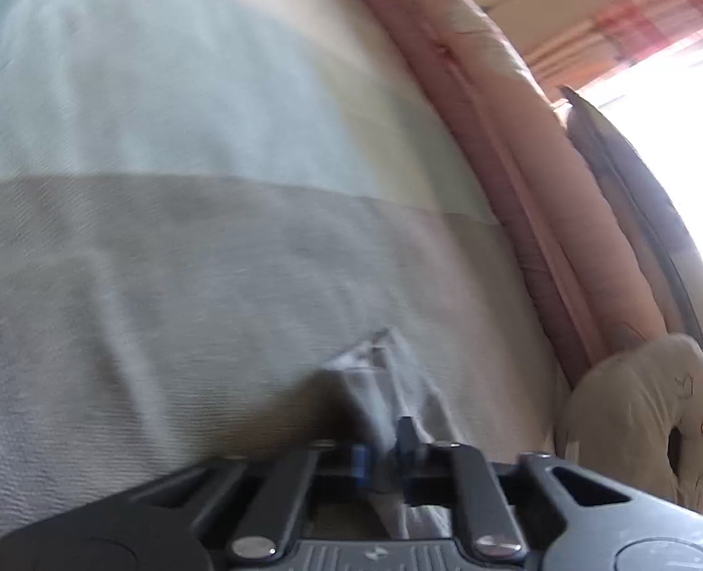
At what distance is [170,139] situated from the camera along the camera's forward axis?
4.84 inches

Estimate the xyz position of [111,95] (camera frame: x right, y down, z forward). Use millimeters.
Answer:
(-77, -63, 108)

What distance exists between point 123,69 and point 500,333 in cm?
32.3

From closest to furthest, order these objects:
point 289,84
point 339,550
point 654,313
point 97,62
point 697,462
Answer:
1. point 339,550
2. point 97,62
3. point 289,84
4. point 697,462
5. point 654,313

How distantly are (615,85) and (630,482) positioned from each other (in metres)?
2.295

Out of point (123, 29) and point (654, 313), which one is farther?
point (654, 313)

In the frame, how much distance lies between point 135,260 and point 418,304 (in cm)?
15.4

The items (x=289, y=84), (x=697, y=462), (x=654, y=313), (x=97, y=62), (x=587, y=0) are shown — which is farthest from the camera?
(x=587, y=0)

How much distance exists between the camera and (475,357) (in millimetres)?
255

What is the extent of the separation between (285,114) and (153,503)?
0.182 m

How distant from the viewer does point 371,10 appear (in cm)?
66.3

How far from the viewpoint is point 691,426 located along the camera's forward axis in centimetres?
39.3

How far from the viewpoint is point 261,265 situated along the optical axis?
0.134 m

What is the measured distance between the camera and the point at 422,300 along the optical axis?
227mm

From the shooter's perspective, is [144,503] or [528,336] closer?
[144,503]

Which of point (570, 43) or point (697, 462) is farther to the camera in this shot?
point (570, 43)

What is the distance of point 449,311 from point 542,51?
2.269m

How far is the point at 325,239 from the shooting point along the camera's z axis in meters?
0.173

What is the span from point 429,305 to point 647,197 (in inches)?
23.19

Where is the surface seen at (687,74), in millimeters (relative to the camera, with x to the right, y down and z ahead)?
(1823, -1262, 1526)

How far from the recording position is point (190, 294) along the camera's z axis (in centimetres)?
10.5

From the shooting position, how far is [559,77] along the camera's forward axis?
71.29 inches

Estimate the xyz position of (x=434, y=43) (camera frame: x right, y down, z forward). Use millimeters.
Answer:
(136, -427, 628)
